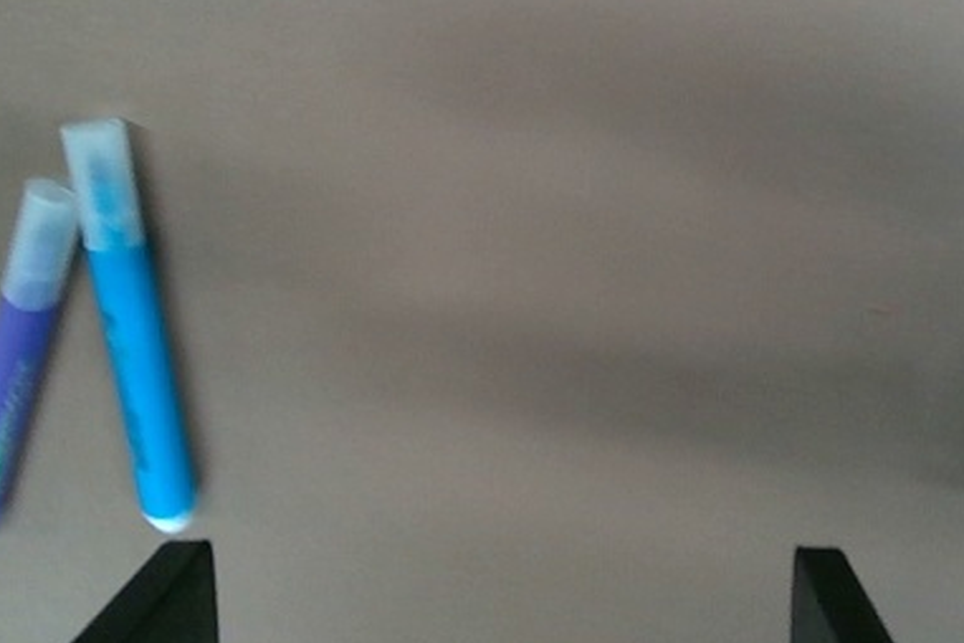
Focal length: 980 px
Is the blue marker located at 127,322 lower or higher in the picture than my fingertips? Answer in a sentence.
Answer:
In the picture, the blue marker located at 127,322 appears higher than the fingertips.
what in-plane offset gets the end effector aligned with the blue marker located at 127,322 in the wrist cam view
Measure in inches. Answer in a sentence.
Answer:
The offset is 4.6 inches to the left and 0.6 inches up.
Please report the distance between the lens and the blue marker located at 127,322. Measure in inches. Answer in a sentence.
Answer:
The camera is 10.9 inches from the blue marker located at 127,322.
